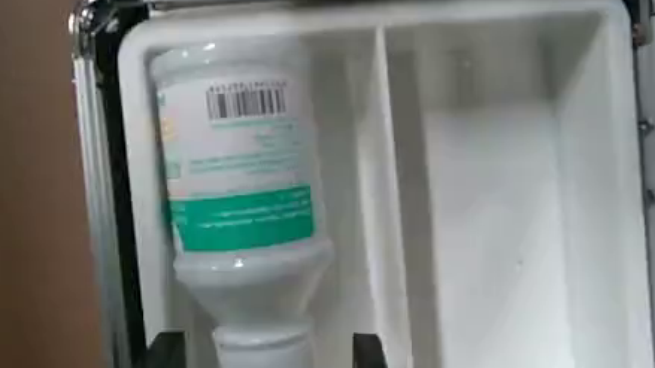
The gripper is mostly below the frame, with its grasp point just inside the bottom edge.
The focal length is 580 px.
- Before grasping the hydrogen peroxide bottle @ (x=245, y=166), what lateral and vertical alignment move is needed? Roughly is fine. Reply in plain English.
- The gripper is lined up with the hydrogen peroxide bottle @ (x=245, y=166) once it moves 1 centimetre left and 5 centimetres up.
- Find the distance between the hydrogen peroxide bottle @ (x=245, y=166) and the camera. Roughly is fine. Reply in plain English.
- The hydrogen peroxide bottle @ (x=245, y=166) has a depth from the camera of 15 centimetres.
